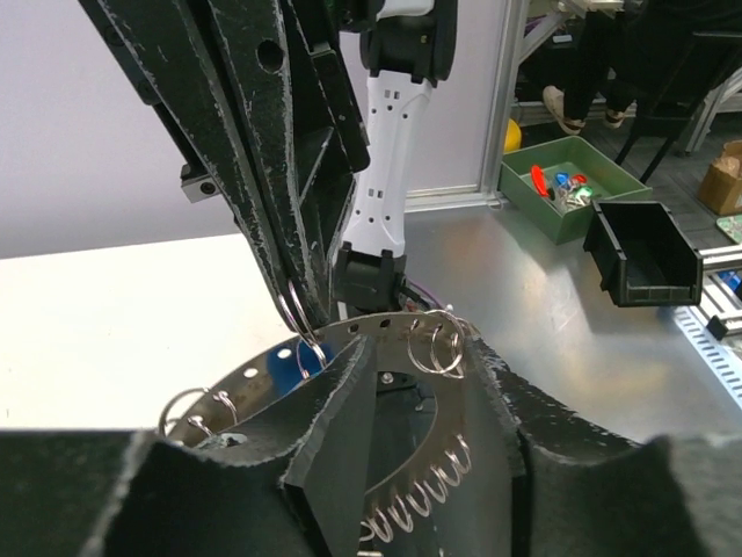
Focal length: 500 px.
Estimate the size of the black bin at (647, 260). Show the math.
True size ~ 14.6 cm
Edge pixels: (593, 254), (699, 254)
Size in pixels = 699 - 593 = 106 px
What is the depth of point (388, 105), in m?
0.506
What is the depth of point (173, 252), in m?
0.763
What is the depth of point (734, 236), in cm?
237.8
